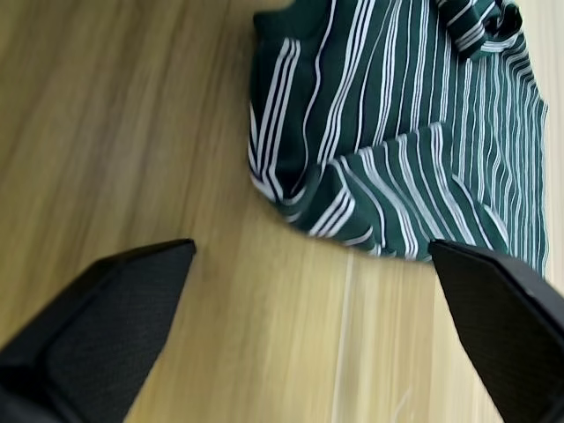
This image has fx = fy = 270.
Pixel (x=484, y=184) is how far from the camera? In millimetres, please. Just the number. 239
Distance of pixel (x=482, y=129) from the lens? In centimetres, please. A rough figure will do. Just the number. 25
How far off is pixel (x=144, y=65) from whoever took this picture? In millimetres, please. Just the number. 101
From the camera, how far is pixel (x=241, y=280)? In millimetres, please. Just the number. 118
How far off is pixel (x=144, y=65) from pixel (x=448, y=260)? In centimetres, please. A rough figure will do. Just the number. 13
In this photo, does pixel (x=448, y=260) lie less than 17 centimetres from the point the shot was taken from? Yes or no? Yes.
